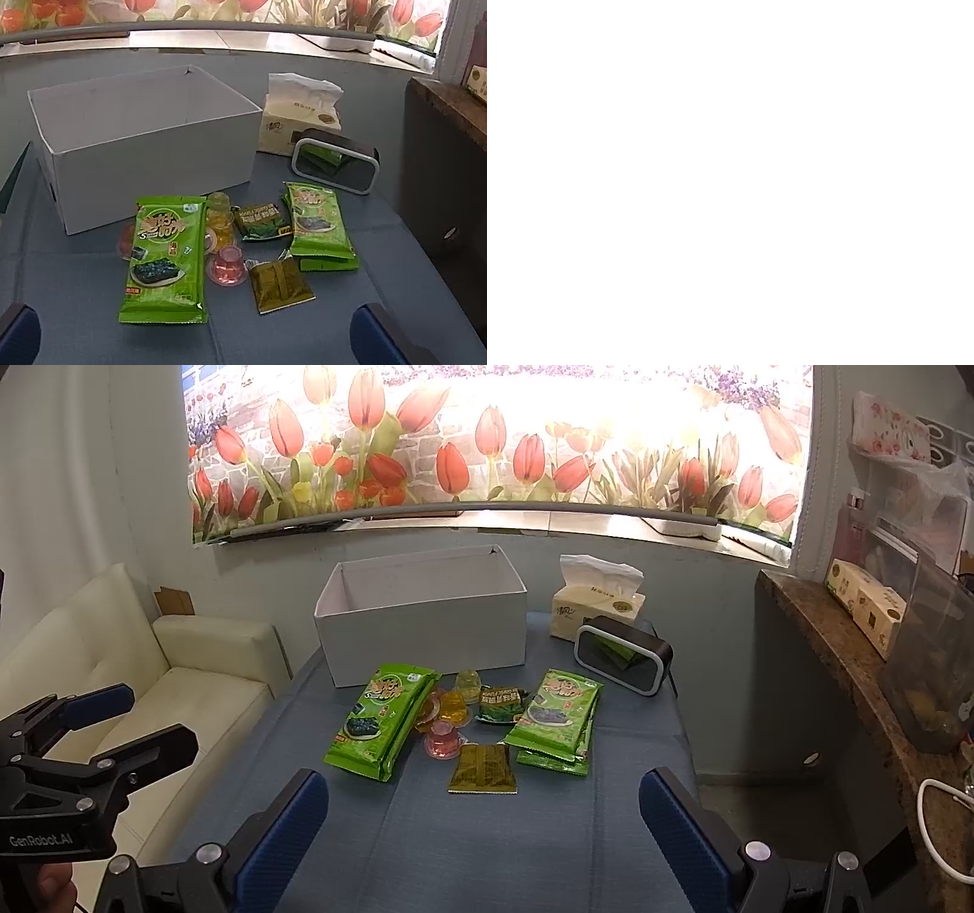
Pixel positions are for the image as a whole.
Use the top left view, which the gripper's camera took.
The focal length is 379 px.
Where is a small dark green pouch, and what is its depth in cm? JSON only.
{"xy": [260, 220], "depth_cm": 48.2}
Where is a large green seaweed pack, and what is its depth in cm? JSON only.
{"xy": [164, 260], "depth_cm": 37.9}
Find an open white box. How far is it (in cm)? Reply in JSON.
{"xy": [143, 153], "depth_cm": 44.4}
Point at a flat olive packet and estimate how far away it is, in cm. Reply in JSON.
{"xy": [281, 285], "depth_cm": 40.1}
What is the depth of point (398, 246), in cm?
48.2
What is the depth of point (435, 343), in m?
0.355
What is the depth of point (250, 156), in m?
0.546
